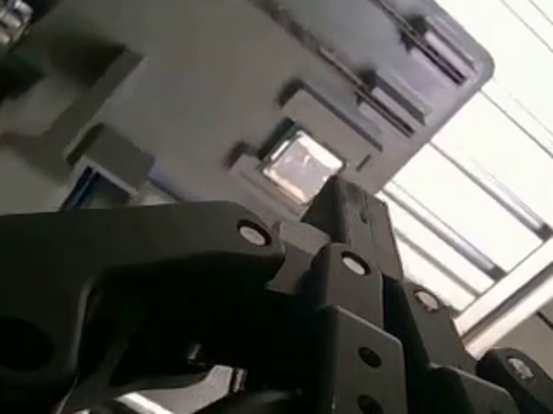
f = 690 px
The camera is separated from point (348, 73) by 13.7 inches.
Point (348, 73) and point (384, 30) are 1.1 inches apart.
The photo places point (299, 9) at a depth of 13.2 inches.
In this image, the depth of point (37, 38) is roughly 13.9 inches.
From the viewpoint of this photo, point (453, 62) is 13.4 inches away.
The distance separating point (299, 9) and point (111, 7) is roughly 3.6 inches.
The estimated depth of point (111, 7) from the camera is 13.5 inches.
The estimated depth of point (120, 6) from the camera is 13.5 inches.
